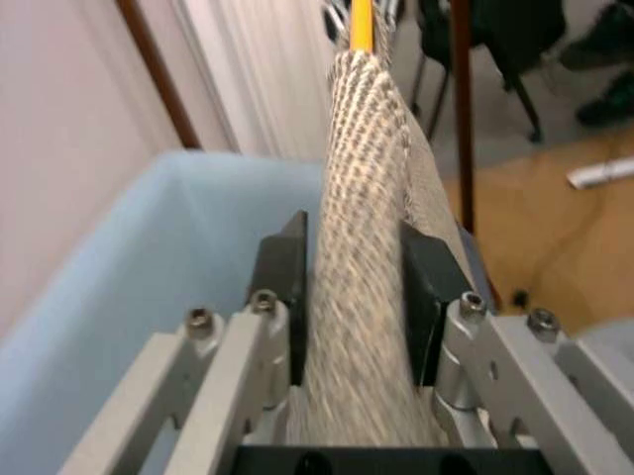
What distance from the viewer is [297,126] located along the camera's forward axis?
4.085 feet

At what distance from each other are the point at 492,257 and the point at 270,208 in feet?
3.227

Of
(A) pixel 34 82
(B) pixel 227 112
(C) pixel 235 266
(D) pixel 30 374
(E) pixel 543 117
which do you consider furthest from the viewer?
(E) pixel 543 117

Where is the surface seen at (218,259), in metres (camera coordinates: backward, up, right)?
(-0.858, -0.043, -0.254)

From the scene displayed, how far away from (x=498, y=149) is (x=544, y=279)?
2.340 ft

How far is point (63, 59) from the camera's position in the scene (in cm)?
69.6

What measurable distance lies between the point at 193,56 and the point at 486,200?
134.0 cm

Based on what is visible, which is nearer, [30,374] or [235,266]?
[30,374]

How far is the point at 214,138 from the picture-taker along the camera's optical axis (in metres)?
1.213

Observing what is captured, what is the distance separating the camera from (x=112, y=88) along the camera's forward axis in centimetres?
80.6

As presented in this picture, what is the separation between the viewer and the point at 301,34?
1073mm

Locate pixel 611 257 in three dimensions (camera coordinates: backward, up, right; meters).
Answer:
(-1.119, -0.052, 1.053)

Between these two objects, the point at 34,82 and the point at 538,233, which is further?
the point at 538,233

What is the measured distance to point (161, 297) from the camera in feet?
2.190

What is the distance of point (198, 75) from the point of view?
116.0 centimetres

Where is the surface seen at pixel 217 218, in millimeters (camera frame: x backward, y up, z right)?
(-830, 39, -248)

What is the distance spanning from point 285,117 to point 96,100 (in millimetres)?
633

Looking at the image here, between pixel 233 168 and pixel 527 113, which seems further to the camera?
pixel 527 113

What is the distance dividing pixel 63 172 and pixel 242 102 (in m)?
0.666

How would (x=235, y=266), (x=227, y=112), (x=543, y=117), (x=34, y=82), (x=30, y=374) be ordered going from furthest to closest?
(x=543, y=117)
(x=227, y=112)
(x=235, y=266)
(x=34, y=82)
(x=30, y=374)

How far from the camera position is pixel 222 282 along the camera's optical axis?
2.863 feet

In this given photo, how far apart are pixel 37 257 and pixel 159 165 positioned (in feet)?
0.947

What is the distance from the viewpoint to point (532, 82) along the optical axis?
1906mm
